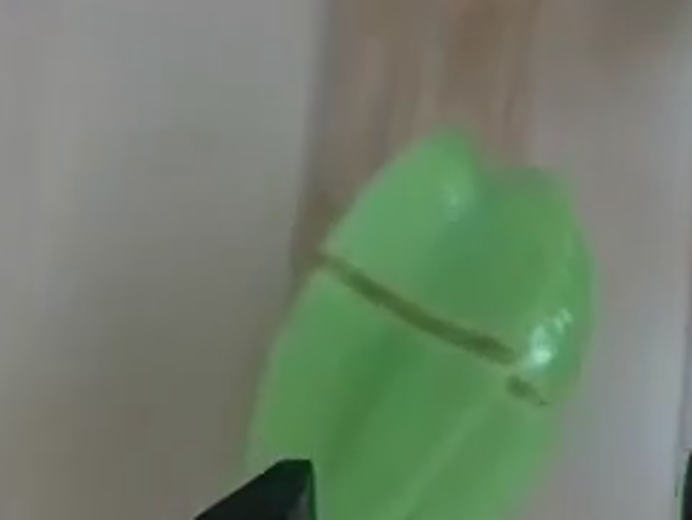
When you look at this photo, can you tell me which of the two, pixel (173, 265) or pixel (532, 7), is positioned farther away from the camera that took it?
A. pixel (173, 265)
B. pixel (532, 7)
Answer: B
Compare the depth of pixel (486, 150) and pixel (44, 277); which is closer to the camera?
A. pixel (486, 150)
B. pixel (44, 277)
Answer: B
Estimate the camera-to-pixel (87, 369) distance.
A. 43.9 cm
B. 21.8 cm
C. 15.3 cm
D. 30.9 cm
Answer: C
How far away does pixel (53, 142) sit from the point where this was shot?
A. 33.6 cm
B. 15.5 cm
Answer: B
